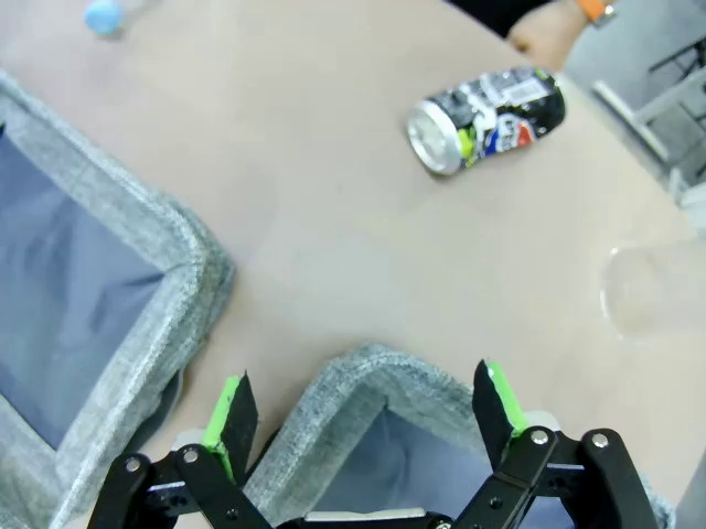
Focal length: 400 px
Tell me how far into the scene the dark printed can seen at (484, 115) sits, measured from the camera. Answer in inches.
9.5 inches
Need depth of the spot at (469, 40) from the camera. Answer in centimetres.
29.4 centimetres
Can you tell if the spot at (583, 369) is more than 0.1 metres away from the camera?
yes
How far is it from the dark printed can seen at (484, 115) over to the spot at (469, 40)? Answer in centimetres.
10.9 centimetres
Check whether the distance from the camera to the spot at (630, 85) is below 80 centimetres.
no
